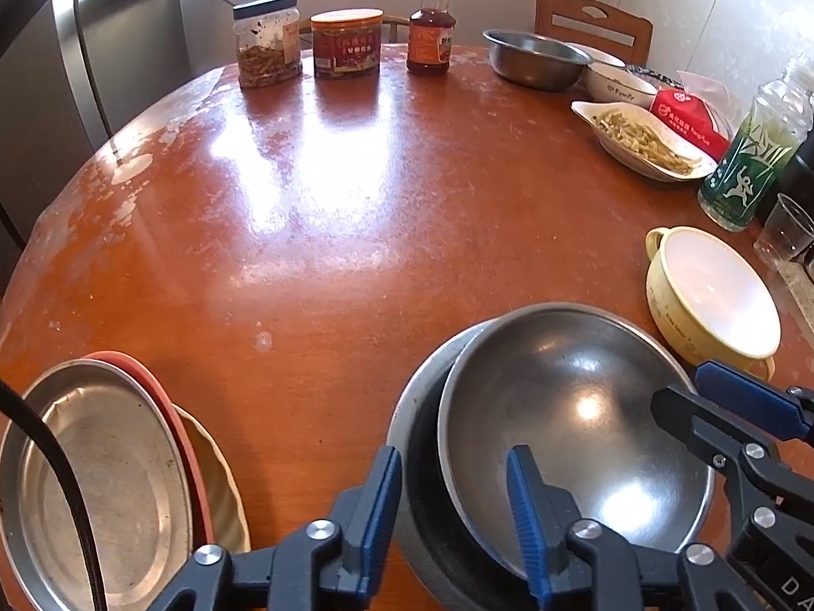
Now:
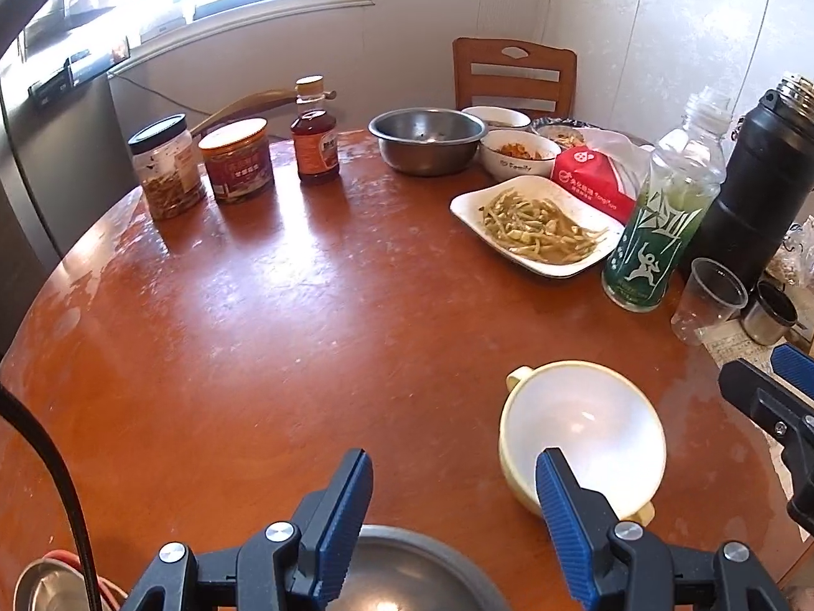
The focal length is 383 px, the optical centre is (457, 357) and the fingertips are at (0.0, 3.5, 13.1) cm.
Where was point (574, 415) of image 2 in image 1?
[697, 283]
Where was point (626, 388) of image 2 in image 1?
[745, 269]
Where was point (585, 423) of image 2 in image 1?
[706, 292]
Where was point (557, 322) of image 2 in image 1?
[667, 217]
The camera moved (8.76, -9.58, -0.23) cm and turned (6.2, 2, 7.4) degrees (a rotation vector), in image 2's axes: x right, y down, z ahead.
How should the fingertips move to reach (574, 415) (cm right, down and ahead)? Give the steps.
In image 1: (697, 283)
Lens distortion: too large to triangulate
Depth ≈ 27.0 cm
Right of the camera ≈ 8.6 cm
Down from the camera ≈ 4.2 cm
From the fingertips = (right, down, depth) − fingertips = (8.6, 4.2, 27.0) − (0.0, 3.5, 13.1) = (8.6, 0.7, 13.9) cm
Is that point where the fingertips would close? no
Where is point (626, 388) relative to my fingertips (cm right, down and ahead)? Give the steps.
In image 1: (745, 269)
Lens distortion: too large to triangulate
Depth ≈ 25.1 cm
Right of the camera ≈ 11.9 cm
Down from the camera ≈ 2.1 cm
From the fingertips = (right, down, depth) − fingertips = (11.9, 2.1, 25.1) − (0.0, 3.5, 13.1) = (11.9, -1.4, 12.0) cm
Is that point where the fingertips would close? no
